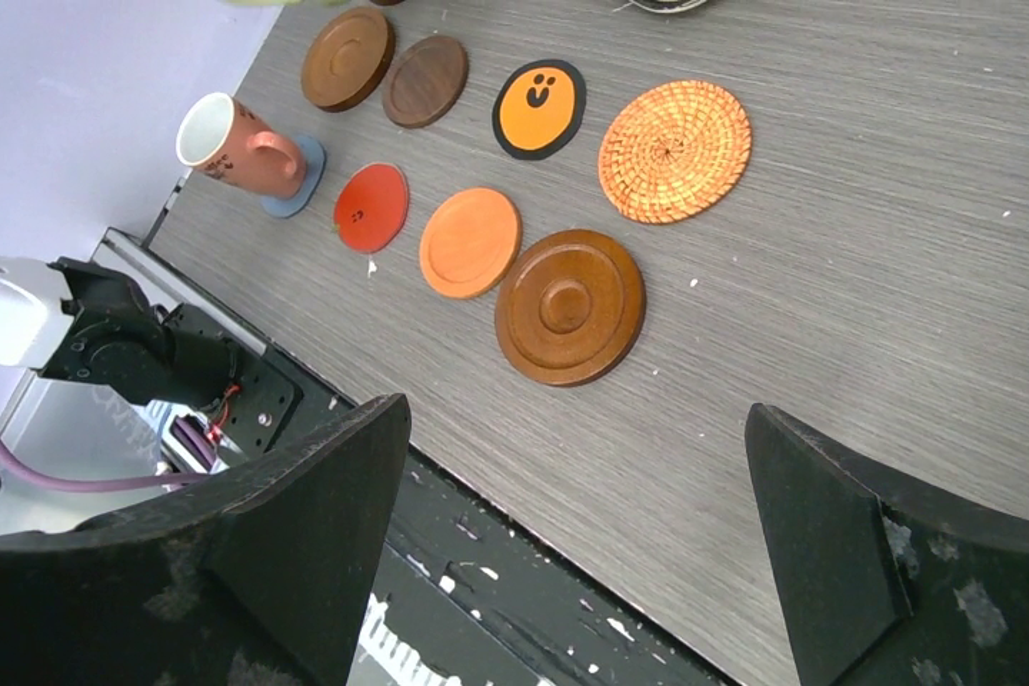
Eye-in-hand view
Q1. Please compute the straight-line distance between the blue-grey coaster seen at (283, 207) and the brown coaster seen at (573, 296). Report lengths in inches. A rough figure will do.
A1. 13 inches

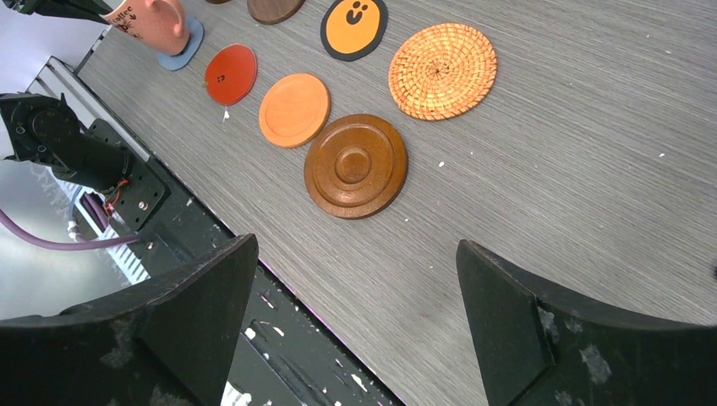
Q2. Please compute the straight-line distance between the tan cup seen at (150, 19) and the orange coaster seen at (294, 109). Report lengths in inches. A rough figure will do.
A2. 9 inches

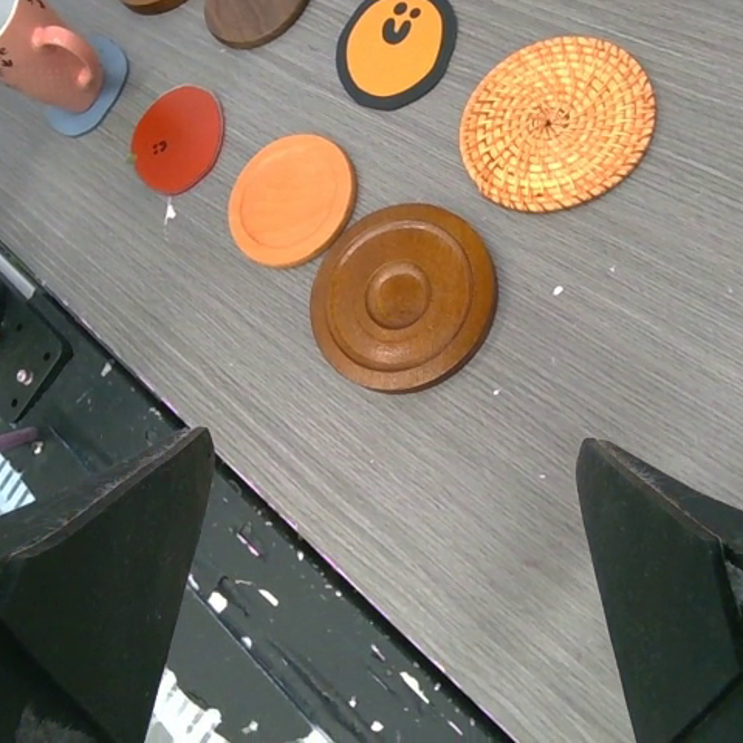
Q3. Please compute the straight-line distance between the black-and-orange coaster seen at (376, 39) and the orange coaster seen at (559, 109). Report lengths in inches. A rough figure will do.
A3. 5 inches

